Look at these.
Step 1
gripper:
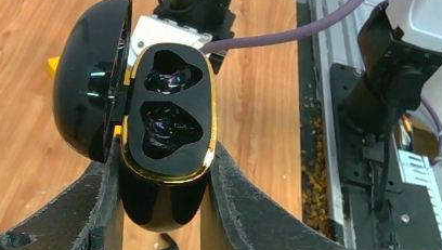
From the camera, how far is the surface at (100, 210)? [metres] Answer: Approx. 0.089m.
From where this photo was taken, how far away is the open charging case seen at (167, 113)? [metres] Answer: Approx. 0.115m.
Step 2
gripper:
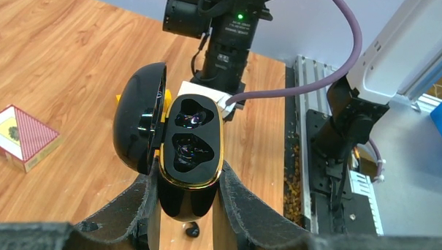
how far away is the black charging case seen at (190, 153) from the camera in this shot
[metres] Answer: Approx. 0.111m.
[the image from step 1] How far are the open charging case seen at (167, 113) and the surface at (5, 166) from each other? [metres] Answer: Approx. 0.367m.
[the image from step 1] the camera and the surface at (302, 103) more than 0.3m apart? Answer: Yep.
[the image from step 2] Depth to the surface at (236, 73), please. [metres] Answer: Approx. 0.426m.
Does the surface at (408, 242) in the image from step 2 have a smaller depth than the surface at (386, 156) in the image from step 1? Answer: Yep.
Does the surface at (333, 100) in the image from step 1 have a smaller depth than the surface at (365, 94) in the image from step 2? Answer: Nope.
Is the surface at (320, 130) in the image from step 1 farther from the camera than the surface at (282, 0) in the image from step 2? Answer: Nope.
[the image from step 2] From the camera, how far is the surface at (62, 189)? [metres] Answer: Approx. 0.391m.
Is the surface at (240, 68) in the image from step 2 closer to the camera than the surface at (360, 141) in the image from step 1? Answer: Yep.
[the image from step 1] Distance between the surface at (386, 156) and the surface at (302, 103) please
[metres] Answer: Approx. 0.120m.
